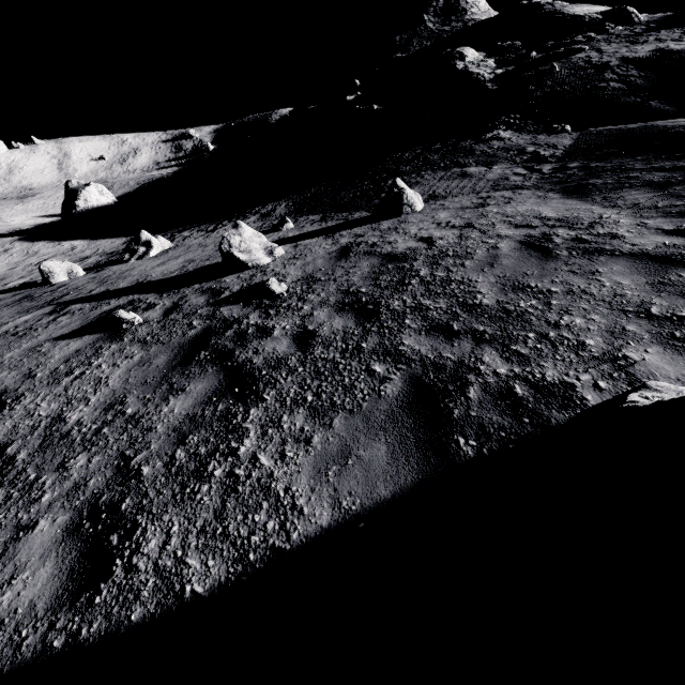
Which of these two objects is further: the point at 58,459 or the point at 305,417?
the point at 58,459

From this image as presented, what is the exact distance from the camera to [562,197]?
836 centimetres

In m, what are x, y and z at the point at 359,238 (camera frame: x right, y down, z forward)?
(0.45, -2.81, 9.22)

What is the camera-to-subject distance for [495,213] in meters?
8.30

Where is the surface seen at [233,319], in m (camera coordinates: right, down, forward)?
(-1.99, -0.42, 6.28)

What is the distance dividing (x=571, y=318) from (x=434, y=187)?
36.0ft

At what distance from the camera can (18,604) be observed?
2.64m

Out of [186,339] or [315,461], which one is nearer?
[315,461]

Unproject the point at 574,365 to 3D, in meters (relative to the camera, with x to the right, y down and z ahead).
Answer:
(2.26, 0.22, 3.34)

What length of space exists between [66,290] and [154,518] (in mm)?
11890

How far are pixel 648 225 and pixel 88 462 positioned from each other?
8772 mm

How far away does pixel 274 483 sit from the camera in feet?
10.1

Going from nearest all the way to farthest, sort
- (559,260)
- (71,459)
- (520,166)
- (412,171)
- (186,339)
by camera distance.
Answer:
(71,459), (559,260), (186,339), (520,166), (412,171)

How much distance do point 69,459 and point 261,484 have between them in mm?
2585

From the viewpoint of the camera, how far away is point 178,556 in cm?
269

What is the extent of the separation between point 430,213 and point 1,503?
34.4 feet

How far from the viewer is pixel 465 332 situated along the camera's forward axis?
13.9ft

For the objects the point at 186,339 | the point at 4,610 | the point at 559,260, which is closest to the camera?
the point at 4,610

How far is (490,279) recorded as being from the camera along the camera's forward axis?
17.0 ft

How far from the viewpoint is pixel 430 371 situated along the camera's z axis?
379 cm

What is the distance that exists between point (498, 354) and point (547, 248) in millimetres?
3039

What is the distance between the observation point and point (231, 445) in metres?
3.56
